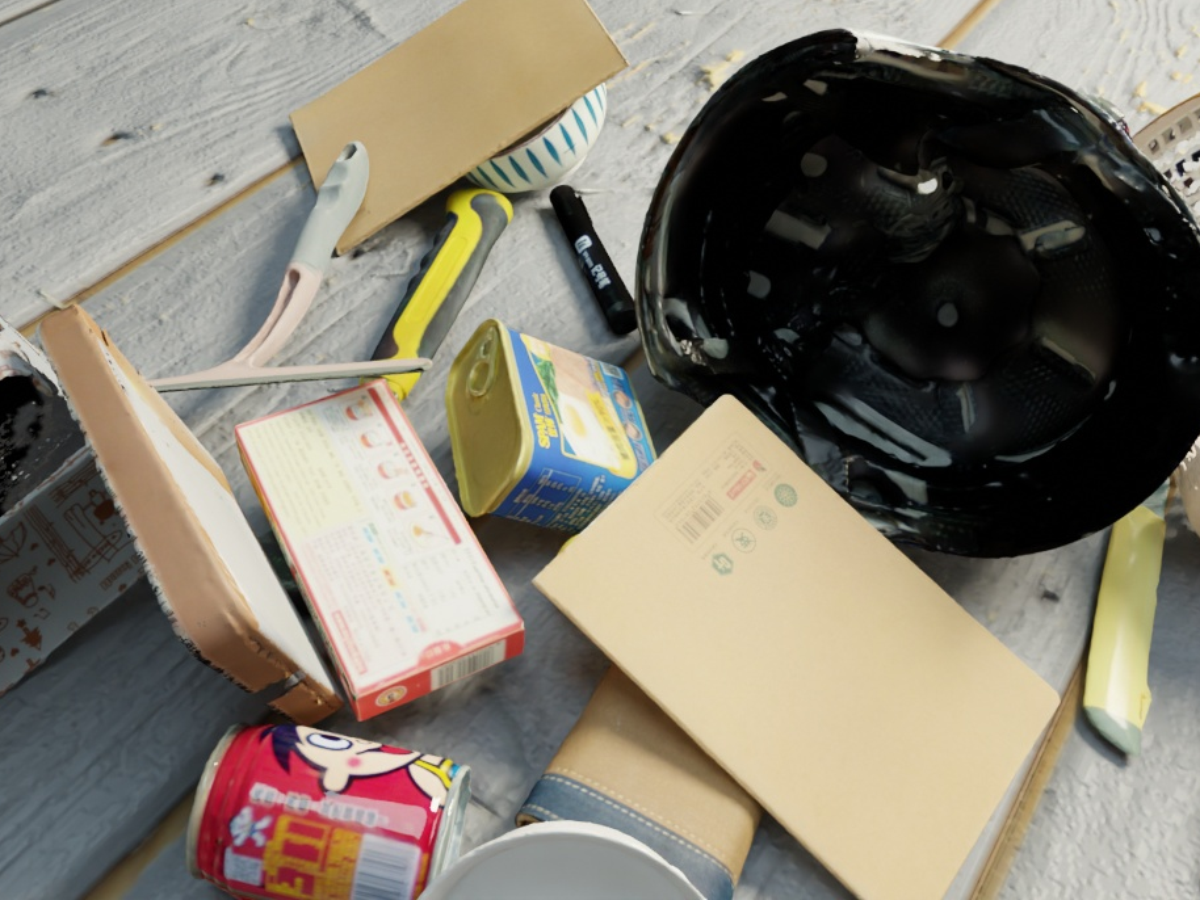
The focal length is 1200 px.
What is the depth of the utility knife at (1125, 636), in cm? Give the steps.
Opposite edges: (1157, 491), (1132, 757)
Physical size across the line of sight ≈ 13.3 cm
Apparent size = √((1157 − 1132)² + (757 − 491)²) = 267 px
Depth = focal length × physical size ÷ apparent size = 1200 × 13.3 ÷ 267 = 59.8 cm
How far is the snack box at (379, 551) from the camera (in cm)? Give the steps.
Opposite edges: (319, 398), (446, 685)
Physical size across the line of sight ≈ 14.1 cm
Apparent size = √((446 − 319)² + (685 − 398)²) = 314 px
Depth = focal length × physical size ÷ apparent size = 1200 × 14.1 ÷ 314 = 53.9 cm
